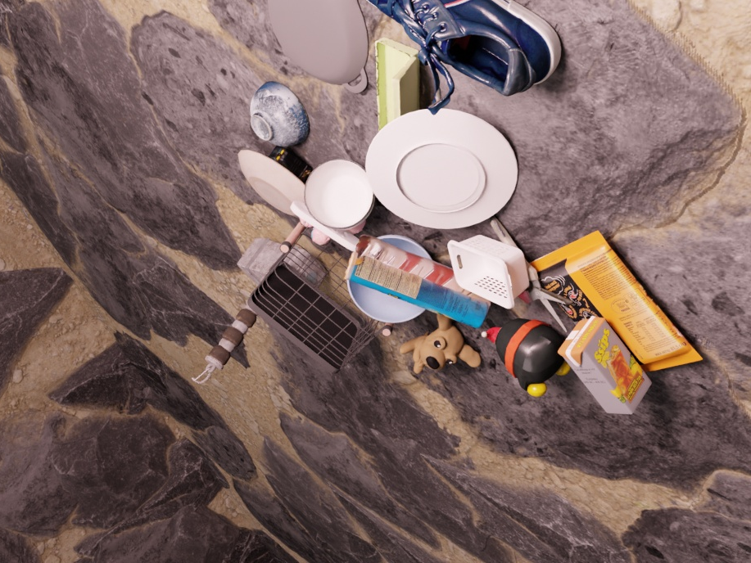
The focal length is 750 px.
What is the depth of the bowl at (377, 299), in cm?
126.2
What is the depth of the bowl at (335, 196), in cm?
122.6
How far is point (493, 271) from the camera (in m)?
1.072
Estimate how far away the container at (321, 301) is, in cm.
134.0
